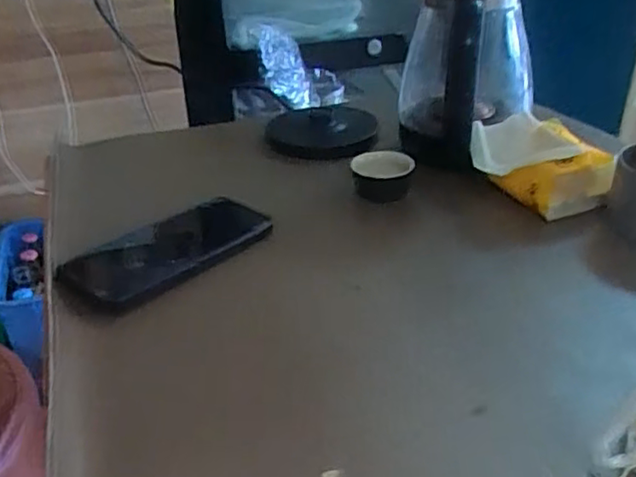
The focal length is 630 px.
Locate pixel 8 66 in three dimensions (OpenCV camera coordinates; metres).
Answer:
(-0.503, -0.280, 1.019)

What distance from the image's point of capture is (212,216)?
1.806 feet

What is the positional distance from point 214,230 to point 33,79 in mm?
675

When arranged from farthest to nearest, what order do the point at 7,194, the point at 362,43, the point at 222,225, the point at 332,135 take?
the point at 362,43 > the point at 7,194 > the point at 332,135 > the point at 222,225

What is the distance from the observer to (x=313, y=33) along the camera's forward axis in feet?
4.525

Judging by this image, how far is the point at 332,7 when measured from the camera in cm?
137.1

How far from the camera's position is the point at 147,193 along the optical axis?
75.0 cm

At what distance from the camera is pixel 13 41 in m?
0.974

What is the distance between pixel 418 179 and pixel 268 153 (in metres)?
0.182

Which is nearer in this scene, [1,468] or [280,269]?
[280,269]

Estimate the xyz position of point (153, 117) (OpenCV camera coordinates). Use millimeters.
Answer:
(-307, -227, 1170)

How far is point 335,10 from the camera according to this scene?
1.364 m

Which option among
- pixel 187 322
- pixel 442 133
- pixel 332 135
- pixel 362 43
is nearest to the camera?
pixel 187 322

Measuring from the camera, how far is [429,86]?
730 millimetres

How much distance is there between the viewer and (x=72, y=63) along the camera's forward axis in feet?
3.613

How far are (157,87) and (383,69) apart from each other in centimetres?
55.3

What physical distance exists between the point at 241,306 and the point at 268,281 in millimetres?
30

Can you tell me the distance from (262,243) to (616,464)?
30.4 centimetres

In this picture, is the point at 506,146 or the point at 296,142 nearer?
the point at 506,146

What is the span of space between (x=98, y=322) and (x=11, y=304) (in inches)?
23.91

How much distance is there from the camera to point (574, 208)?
21.77 inches

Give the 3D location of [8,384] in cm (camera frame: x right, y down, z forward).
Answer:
(-38.5, 18.2, 78.0)

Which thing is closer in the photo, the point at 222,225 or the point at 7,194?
the point at 222,225
